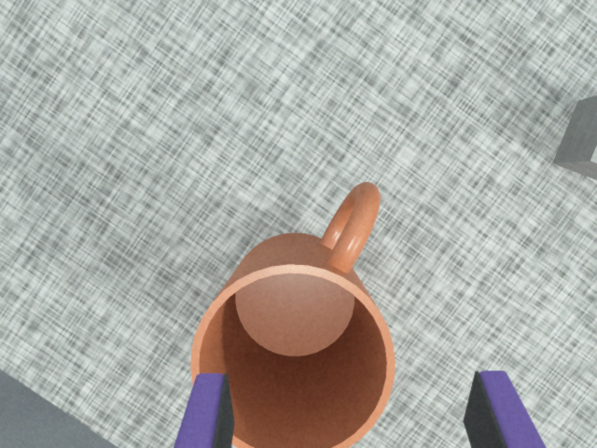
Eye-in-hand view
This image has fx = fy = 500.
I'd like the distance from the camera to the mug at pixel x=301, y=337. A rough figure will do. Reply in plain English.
It's roughly 0.28 m from the lens.
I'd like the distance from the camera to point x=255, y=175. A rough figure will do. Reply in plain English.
It's roughly 0.28 m from the lens.
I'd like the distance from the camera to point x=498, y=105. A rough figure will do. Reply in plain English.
It's roughly 0.28 m from the lens.
